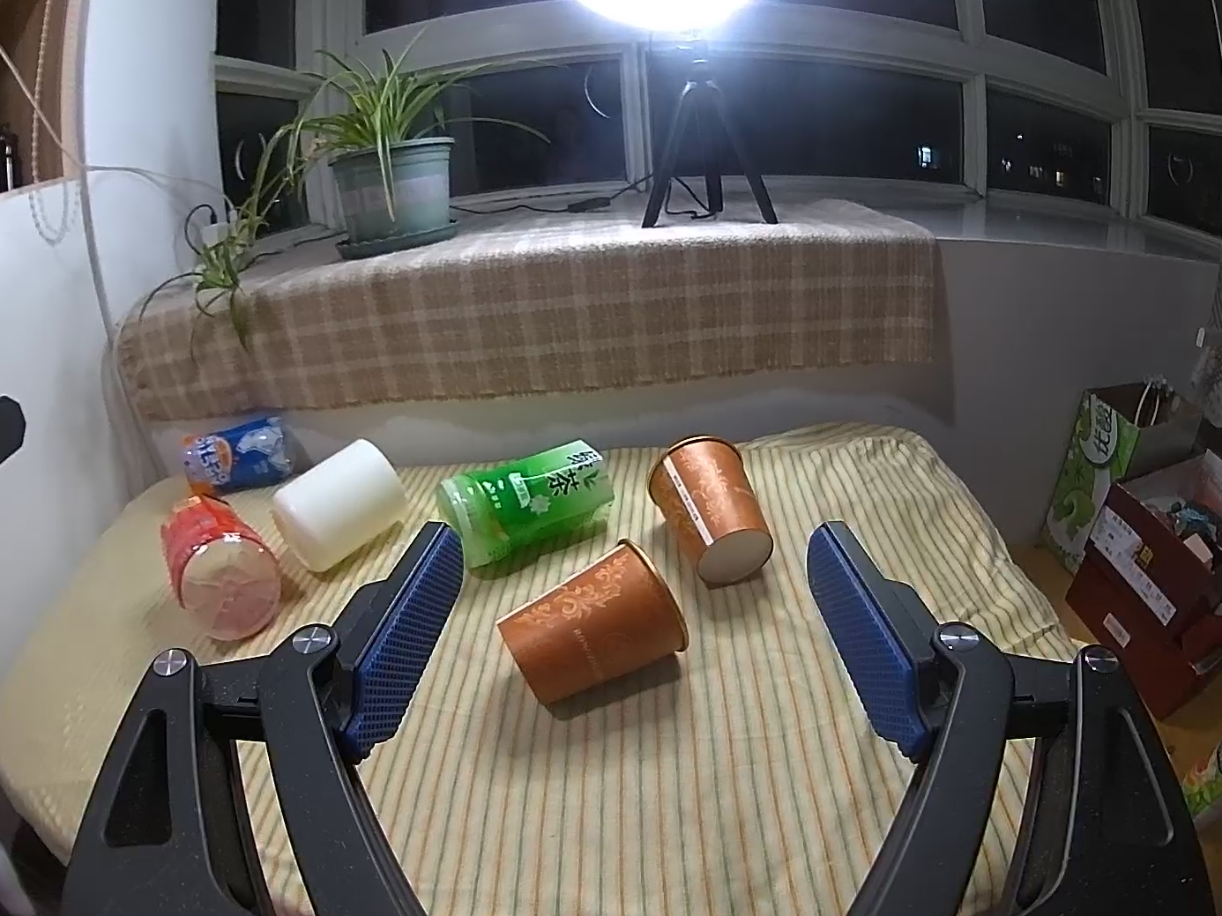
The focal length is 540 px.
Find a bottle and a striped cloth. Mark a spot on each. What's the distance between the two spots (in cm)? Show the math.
Bottle: at (506, 508), depth ≈ 34.6 cm
Striped cloth: at (717, 794), depth ≈ 19.7 cm
Offset across the image ≈ 16.4 cm
Depth offset = 34.6 − 19.7 = 14.9 cm
Distance = √(offset across the image² + depth offset²) = √(16.4² + 14.9²) = 22.2 cm
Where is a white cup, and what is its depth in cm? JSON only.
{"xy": [335, 508], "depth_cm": 34.0}
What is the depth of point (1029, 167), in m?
1.146
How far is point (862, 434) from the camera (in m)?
0.480
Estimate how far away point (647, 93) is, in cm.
105.3
